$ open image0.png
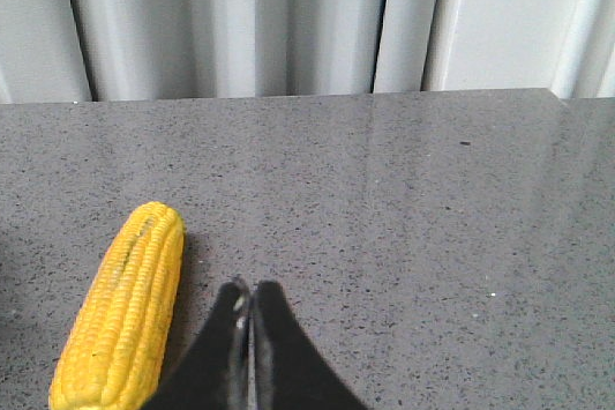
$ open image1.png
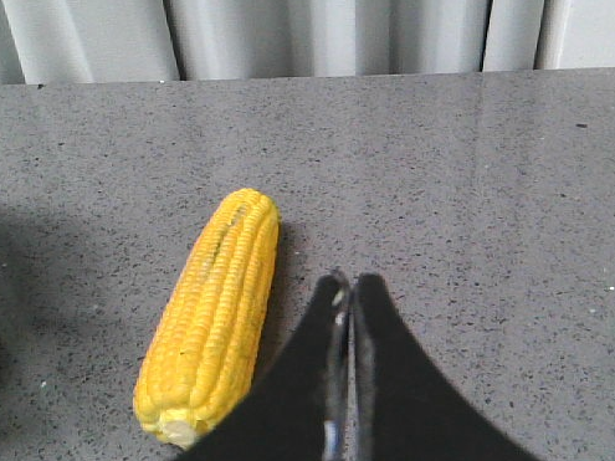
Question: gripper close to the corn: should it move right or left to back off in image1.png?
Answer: right

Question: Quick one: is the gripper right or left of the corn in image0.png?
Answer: right

